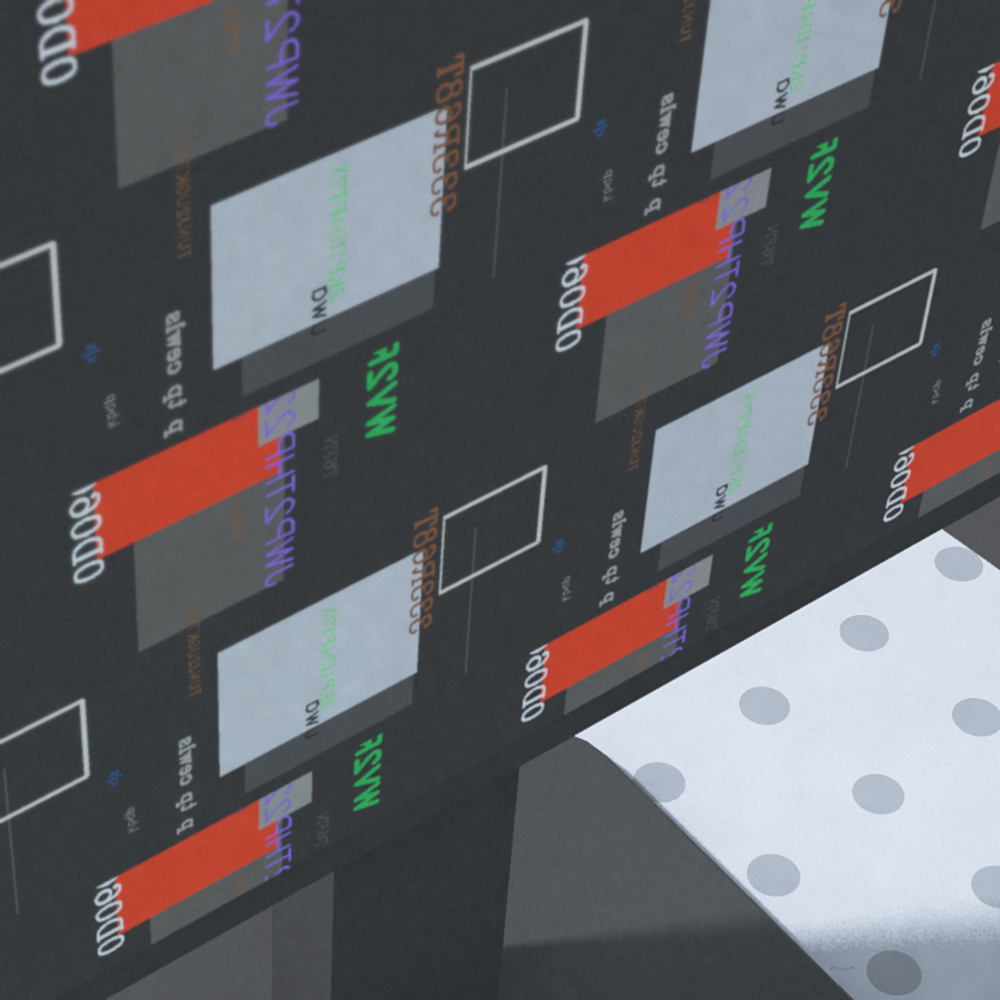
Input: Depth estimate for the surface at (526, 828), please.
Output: roughly 836 millimetres
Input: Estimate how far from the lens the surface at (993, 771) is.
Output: roughly 874 millimetres
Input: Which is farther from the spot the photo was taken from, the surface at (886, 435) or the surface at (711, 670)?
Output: the surface at (711, 670)
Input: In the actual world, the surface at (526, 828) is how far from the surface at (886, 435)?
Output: roughly 183 millimetres
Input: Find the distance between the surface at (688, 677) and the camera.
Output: roughly 894 millimetres
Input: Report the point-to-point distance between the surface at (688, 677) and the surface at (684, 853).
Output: roughly 76 millimetres
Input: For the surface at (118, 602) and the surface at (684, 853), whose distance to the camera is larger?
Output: the surface at (684, 853)
